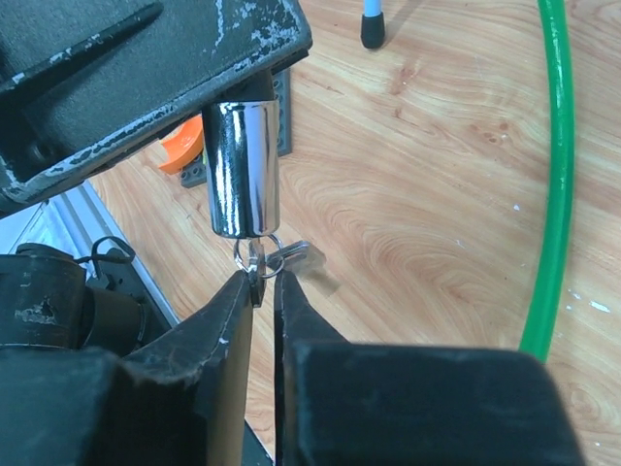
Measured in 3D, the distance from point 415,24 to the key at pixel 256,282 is 30.3 cm.
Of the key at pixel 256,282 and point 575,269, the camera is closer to the key at pixel 256,282.
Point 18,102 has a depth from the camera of 9.3 cm.
